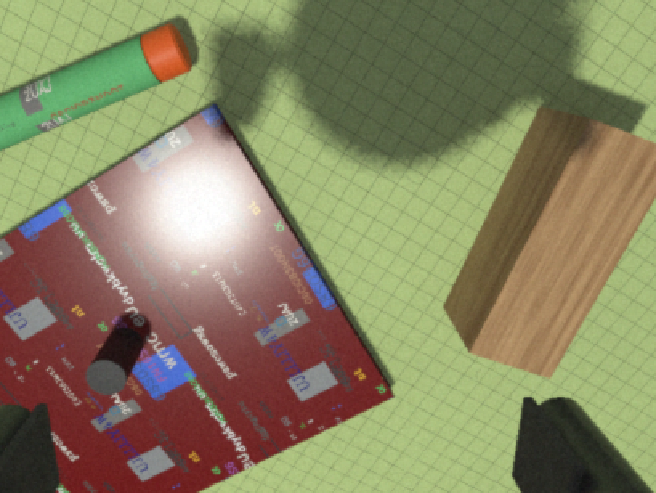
Moving straight along its axis, the tool tip reaches the level of the block @ (554, 238) after 10 cm.
In image space, the end effector points at the marker @ (52, 101) after moving up.
The horizontal and vertical correction to target the block @ (554, 238) is 9 cm to the right and 0 cm up.
To line the gripper up with the book @ (97, 272), it needs to move 8 cm to the left.
